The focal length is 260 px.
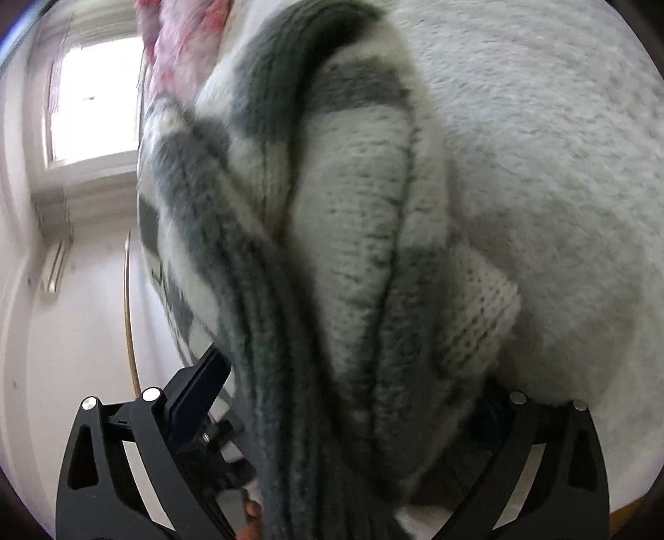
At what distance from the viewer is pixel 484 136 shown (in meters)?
0.06

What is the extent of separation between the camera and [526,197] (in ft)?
0.18

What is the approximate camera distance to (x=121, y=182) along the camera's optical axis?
218.6 cm

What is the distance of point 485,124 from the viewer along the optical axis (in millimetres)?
59

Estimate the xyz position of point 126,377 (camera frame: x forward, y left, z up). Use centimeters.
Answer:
(150.8, 175.9, -91.5)

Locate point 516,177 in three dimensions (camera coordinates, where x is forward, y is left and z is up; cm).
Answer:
(5.7, -5.4, 2.7)

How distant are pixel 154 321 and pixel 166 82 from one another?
2.28m

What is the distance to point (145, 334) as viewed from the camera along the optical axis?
186.2cm

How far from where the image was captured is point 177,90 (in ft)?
1.34

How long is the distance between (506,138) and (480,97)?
0.02 metres

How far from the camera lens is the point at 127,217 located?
2523 mm

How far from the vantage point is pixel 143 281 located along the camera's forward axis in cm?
226.8

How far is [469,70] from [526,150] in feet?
0.11
